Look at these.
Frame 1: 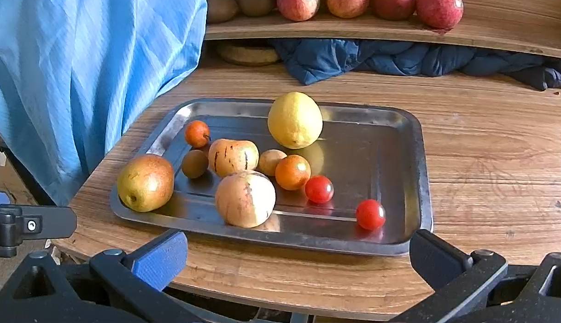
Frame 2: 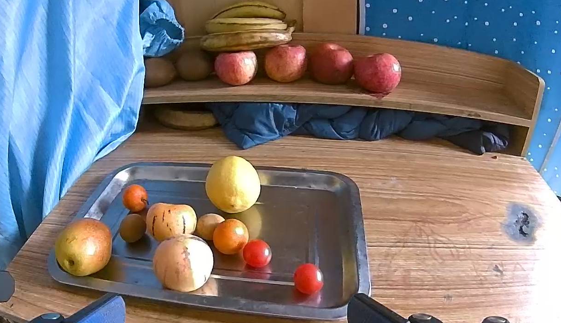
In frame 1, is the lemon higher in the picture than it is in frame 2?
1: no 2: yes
2: yes
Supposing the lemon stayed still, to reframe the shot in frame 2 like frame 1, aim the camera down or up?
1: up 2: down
2: down
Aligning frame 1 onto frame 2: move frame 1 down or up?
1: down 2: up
1: down
